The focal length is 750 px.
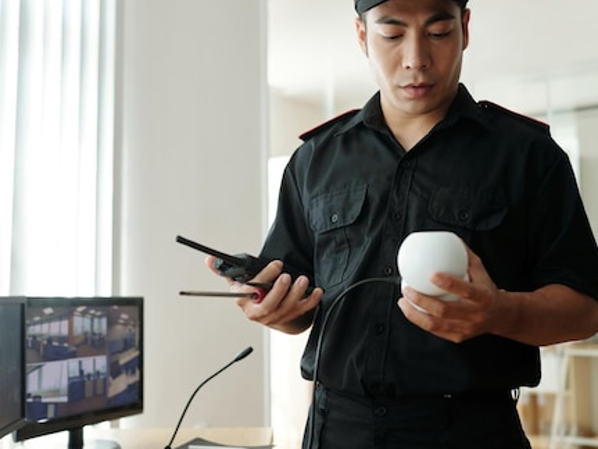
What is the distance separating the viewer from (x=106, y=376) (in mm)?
2339

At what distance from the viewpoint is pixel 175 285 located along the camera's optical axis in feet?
11.2

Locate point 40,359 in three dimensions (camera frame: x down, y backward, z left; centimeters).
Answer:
(38, -212, 73)

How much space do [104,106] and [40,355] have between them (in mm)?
1428

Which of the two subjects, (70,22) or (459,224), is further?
(70,22)

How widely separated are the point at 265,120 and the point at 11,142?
1549mm

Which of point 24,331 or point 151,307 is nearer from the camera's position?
point 24,331

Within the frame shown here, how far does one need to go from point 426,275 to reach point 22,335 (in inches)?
47.2

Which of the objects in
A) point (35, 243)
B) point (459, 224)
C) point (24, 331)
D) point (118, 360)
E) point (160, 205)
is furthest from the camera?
point (160, 205)

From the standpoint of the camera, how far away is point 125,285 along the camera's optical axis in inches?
129

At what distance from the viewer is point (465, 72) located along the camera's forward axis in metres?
3.41

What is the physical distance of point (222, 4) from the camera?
3841 millimetres

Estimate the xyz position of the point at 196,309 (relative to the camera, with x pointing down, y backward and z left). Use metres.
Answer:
(0.40, -3.54, 0.49)

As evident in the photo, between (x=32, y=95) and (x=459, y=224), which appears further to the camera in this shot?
(x=32, y=95)

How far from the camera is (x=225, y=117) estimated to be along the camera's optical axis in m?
3.79

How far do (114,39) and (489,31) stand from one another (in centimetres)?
168

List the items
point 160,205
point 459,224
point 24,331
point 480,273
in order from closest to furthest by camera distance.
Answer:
point 480,273 < point 459,224 < point 24,331 < point 160,205

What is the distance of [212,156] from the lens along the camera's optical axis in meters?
3.71

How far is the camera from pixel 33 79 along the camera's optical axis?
289 centimetres

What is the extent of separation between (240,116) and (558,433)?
2.13m

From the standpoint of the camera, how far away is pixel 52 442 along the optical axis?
2.39 meters

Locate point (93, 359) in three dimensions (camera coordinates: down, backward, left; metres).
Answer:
(0.41, -2.29, 0.63)

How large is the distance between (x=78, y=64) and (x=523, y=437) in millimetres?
2495
